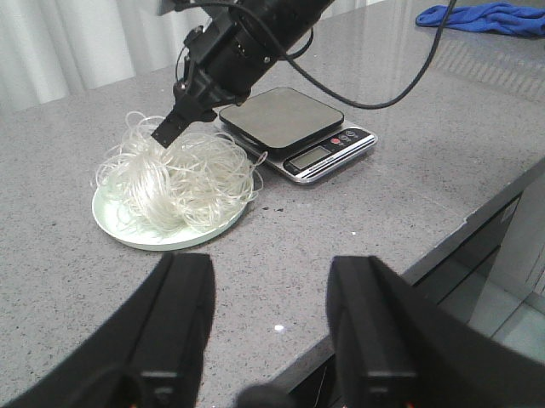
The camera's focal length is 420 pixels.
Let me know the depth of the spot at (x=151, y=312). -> 8.7 cm.
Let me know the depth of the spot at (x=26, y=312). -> 38.4 cm.
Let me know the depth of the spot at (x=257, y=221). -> 46.8 cm.
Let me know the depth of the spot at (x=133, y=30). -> 79.0 cm.
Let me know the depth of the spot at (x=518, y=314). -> 138.6 cm.
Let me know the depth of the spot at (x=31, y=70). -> 70.5 cm.
